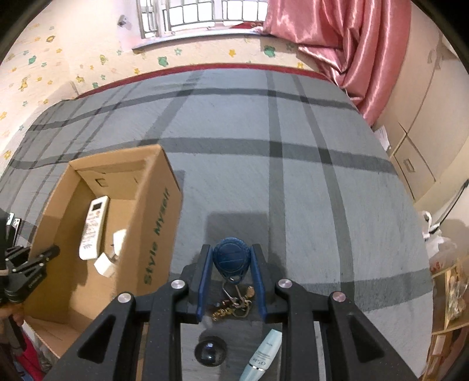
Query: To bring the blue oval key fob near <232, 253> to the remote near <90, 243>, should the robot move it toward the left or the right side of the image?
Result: Left
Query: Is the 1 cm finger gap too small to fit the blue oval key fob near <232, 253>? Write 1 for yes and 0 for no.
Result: 1
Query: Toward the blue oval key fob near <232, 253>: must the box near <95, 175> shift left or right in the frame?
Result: Right
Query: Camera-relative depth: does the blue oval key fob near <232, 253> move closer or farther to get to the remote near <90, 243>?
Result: Farther
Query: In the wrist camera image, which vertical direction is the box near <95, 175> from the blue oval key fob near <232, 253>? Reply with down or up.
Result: Up
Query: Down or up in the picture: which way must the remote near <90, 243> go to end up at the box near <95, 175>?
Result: Up
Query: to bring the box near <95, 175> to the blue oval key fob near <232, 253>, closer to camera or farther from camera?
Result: Closer
